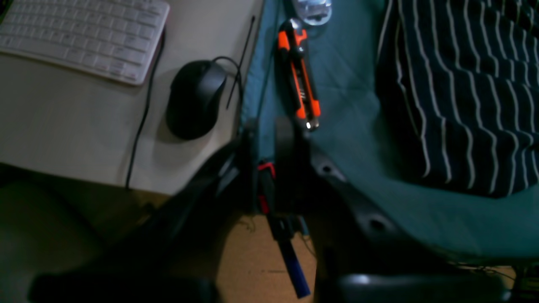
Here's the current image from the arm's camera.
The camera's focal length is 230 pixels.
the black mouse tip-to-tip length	102 millimeters
